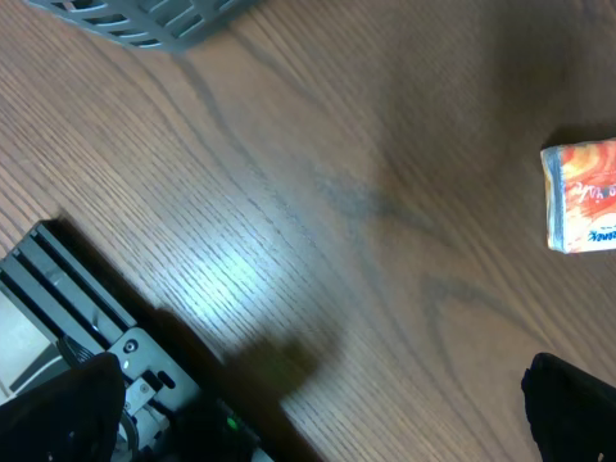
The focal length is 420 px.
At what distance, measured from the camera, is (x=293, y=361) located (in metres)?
0.321

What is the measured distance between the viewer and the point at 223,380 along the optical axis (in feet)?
1.070

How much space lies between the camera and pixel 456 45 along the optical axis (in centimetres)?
29.8

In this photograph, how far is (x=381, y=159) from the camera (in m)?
0.307

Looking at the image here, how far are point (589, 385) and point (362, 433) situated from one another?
279mm

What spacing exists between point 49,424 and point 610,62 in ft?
1.230

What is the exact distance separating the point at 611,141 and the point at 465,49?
0.384ft

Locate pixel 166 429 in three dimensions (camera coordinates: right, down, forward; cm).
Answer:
(-9.9, 13.9, 29.3)

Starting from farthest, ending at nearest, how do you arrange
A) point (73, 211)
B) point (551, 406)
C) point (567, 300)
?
point (73, 211) > point (567, 300) > point (551, 406)

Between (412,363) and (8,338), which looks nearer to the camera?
(412,363)

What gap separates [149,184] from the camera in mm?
320

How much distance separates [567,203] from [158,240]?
11.54 inches

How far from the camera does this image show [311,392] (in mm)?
322

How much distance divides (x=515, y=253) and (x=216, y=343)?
237mm

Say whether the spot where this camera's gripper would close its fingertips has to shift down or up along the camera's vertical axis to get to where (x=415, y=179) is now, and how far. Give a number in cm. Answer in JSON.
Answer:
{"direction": "up", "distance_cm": 7.2}

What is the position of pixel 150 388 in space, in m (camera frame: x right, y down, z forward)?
(-0.111, 0.111, 0.295)

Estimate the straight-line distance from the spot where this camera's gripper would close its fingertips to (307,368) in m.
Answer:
0.237

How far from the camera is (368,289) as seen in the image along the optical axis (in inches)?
12.35

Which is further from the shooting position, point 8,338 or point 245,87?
point 8,338

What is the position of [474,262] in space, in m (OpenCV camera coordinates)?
(0.124, 0.024, 0.307)

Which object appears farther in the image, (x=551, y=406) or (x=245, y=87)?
(x=245, y=87)

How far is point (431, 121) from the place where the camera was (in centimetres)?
30.2

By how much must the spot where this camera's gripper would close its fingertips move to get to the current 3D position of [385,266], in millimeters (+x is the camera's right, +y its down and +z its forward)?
(57, -8, 216)

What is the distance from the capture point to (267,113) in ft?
1.019

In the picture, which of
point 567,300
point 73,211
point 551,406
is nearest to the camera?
point 551,406

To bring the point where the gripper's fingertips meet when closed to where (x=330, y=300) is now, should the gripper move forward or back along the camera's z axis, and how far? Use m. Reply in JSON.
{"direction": "forward", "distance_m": 0.221}

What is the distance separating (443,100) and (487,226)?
0.098 metres
